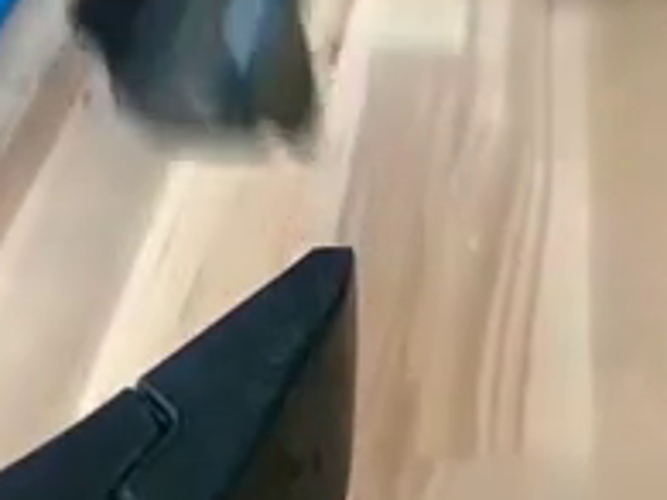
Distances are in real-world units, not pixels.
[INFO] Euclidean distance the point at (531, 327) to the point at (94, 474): 10 inches
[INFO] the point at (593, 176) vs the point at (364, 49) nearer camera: The point at (593, 176)
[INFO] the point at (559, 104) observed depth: 15 inches
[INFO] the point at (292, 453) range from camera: 3 inches
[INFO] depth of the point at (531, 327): 12 inches
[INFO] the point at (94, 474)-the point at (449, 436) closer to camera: The point at (94, 474)
